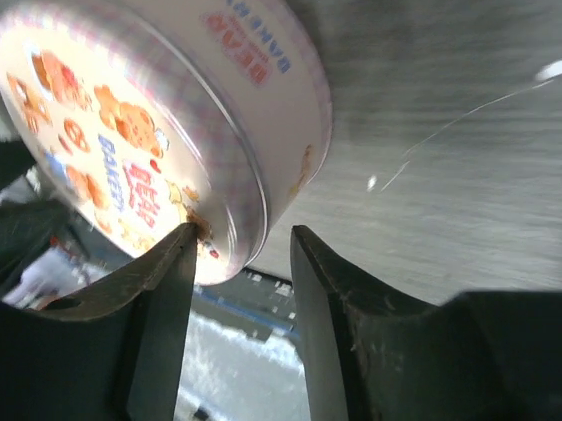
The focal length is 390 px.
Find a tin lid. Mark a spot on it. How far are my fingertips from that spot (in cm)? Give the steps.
Where the fingertips would meet: at (242, 232), depth ≈ 14.9 cm
Tin lid: at (132, 136), depth ≈ 13.1 cm
Forward = object depth − fingertip depth = 13.1 − 14.9 = -1.8 cm
Right of the fingertips ≈ -3.7 cm
Down from the fingertips ≈ -3.4 cm
Straight-line distance = √(forward² + right² + down²) = √((-1.8)² + (-3.7)² + (-3.4)²) = 5.3 cm
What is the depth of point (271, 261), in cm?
27.3
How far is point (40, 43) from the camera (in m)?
0.127
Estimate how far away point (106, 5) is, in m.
0.115
